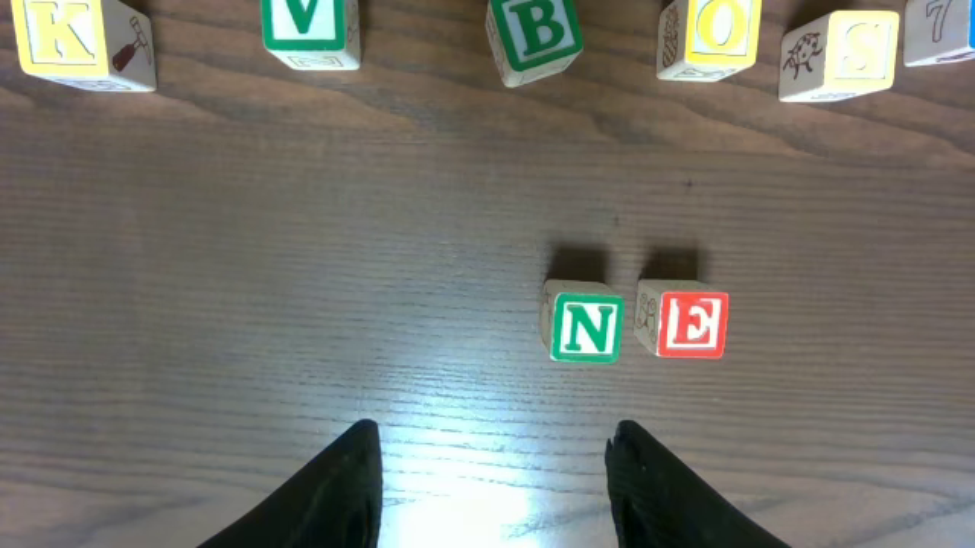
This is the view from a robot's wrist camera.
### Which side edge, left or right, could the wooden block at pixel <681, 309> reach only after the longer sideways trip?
left

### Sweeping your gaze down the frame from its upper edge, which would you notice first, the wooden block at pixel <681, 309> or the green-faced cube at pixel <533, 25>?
the green-faced cube

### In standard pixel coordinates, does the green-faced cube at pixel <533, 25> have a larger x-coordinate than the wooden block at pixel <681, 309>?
no

